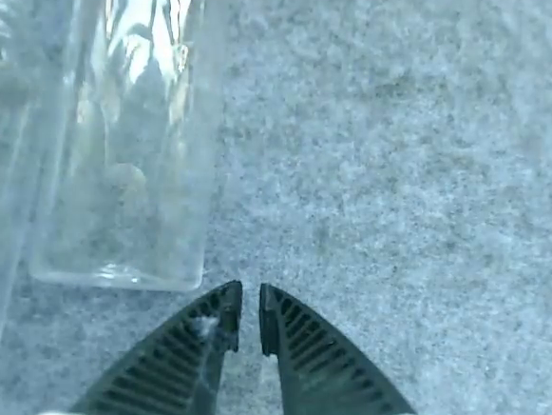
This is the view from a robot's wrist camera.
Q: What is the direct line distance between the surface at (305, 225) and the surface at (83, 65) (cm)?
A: 9 cm
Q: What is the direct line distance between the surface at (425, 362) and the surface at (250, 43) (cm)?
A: 12 cm
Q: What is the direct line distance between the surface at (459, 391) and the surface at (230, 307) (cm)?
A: 8 cm
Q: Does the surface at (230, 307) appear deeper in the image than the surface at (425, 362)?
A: No
